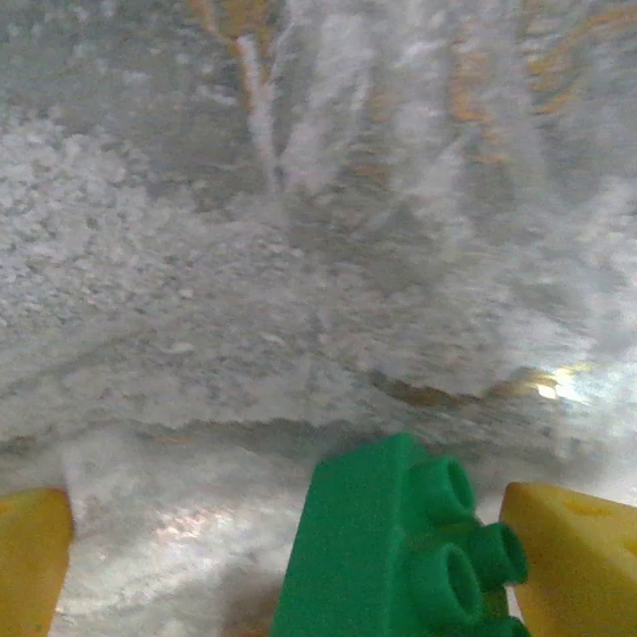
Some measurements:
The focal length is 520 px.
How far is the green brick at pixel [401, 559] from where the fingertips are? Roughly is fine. 0.03 m.
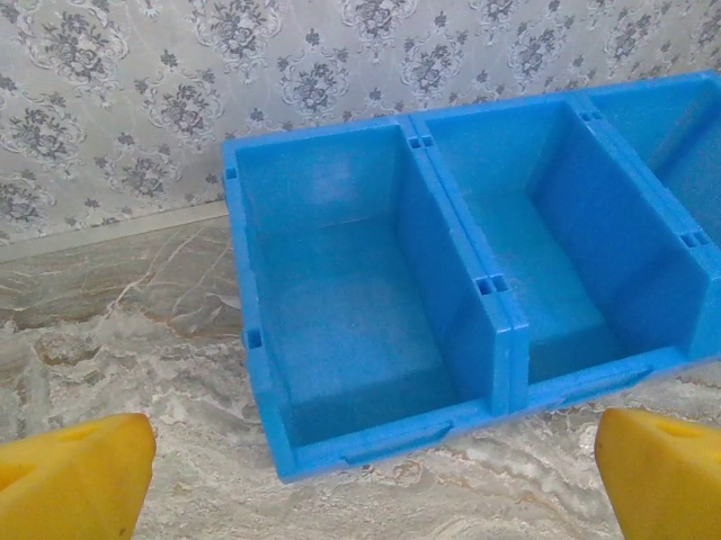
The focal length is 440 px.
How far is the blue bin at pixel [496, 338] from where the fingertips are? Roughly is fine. 0.18 m.
